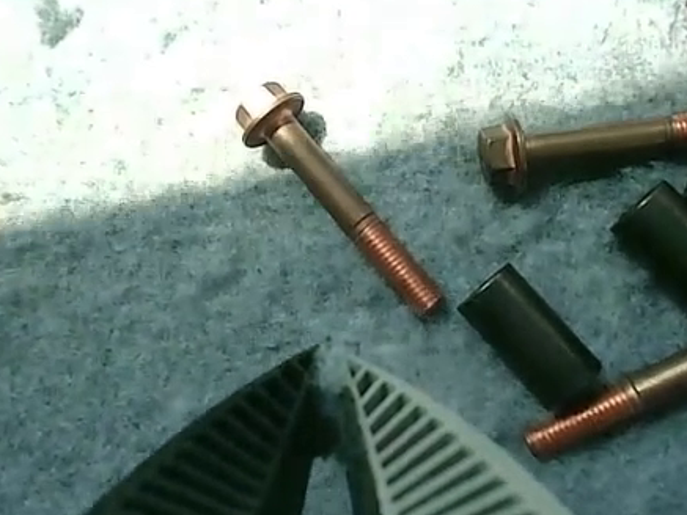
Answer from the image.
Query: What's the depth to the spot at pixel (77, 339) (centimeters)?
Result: The depth is 20.6 centimeters.
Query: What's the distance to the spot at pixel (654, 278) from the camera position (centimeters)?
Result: 18.2 centimeters.
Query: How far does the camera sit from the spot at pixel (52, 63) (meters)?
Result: 0.218 meters, roughly.
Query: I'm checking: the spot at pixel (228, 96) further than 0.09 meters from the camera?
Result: yes
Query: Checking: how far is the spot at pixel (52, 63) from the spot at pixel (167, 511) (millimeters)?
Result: I get 170 millimeters.
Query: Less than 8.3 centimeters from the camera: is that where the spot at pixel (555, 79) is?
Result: no
